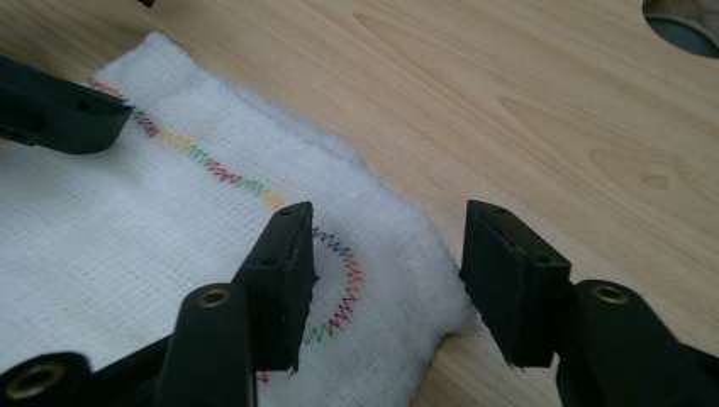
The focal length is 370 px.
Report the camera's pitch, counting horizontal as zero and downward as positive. ~64 deg
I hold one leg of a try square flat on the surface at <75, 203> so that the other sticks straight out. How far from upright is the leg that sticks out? ~6 deg
